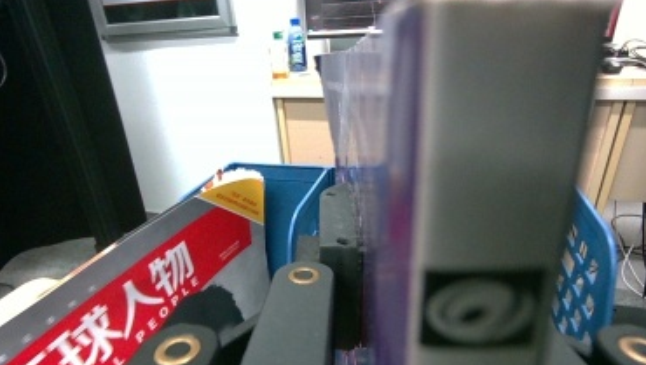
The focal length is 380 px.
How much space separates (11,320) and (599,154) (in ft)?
4.953

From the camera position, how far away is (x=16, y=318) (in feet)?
0.549

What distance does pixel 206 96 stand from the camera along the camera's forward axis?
1.577 m

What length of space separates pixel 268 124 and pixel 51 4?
82.4 centimetres

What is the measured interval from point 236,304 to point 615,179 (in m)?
1.429

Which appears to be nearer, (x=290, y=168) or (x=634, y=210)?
(x=290, y=168)

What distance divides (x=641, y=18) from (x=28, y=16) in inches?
90.58

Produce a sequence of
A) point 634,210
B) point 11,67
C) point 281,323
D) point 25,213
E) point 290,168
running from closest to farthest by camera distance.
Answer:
point 281,323 → point 290,168 → point 11,67 → point 25,213 → point 634,210

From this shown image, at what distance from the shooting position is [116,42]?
160.1 centimetres

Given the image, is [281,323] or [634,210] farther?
[634,210]

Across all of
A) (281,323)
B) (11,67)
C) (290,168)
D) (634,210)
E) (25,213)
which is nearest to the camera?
(281,323)

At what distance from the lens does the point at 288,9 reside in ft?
4.997

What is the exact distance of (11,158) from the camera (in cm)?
145.8

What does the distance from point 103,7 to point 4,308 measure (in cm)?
137.5

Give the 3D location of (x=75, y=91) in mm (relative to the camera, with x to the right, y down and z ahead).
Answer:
(-913, -336, 1429)

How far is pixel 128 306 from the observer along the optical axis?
0.702 feet

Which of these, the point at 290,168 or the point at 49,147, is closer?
the point at 290,168

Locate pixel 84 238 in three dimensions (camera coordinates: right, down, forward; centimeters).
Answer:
(-108.0, 25.5, 174.0)

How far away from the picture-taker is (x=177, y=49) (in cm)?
152.8

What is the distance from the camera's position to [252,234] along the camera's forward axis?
0.303m

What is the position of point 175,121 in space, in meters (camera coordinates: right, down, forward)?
(-0.641, -0.266, 1.675)

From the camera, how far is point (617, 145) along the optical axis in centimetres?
119.7

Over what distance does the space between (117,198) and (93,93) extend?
1.442 ft
